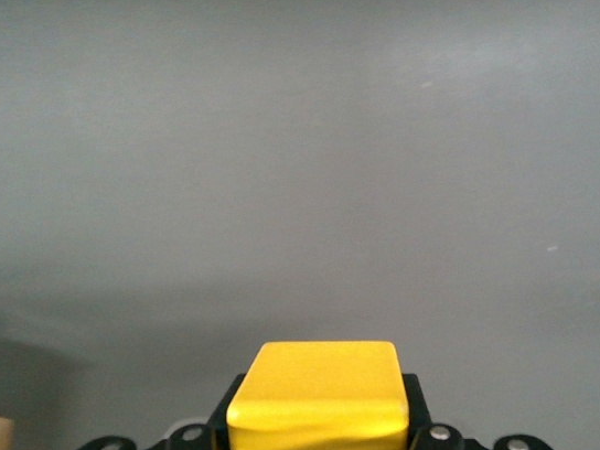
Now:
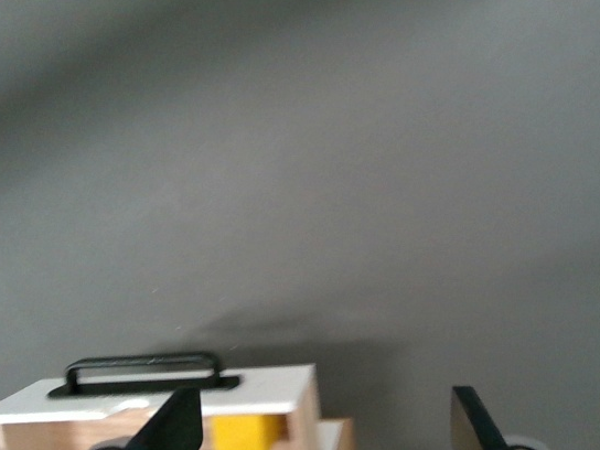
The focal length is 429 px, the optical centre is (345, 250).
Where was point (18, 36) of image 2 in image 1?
out of view
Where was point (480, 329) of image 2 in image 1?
[159, 373]
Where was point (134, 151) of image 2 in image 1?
out of view
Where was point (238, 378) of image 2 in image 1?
out of view
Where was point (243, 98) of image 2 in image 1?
out of view
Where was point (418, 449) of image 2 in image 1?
out of view
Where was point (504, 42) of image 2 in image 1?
[247, 114]
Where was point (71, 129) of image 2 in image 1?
out of view
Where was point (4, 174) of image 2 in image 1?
out of view
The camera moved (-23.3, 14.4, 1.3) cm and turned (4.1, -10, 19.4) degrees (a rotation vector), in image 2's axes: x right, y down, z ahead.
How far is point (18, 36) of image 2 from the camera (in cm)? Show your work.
In image 1: out of view, so can't triangulate
Estimated depth ≈ 50.7 cm
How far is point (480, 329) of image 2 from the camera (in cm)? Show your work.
In image 1: (159, 373)
Lens distortion: small
Corrected for the turn = (159, 373) rotated by (-4.1, 10, -19.4) degrees = (292, 441)
Parallax in x = 292 - 480 = -188 px
Pixels from centre = 292 - 345 = -53 px
Depth = (focal length × move right - pixels from centre × move ahead) / parallax = (429 × (-23.3) - (-53) × 1.3) / (-188) = (-9995.7 - (-68.9)) / (-188) = -9926.8 / (-188) = 52.8 cm
